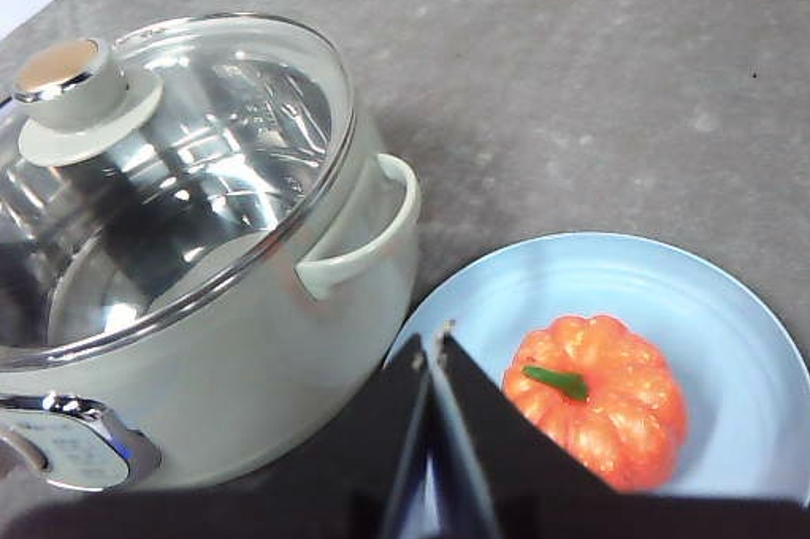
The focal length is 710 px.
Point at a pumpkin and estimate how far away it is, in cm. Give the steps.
Location: (585, 379)
Edges: (532, 333), (676, 452)
Span in pixels = sqrt((676 - 532)^2 + (452 - 333)^2) = 187 px
True span: about 7.6 cm
Distance from the camera = focal length * true span / span in pixels = 710 * 7.6 / 187 = 28.9 cm
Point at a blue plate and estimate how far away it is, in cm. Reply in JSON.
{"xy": [752, 446], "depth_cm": 32.1}
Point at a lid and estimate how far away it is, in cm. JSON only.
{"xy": [145, 162], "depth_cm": 44.2}
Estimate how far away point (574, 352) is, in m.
0.313
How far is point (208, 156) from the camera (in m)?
0.455
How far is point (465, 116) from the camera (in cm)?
53.4
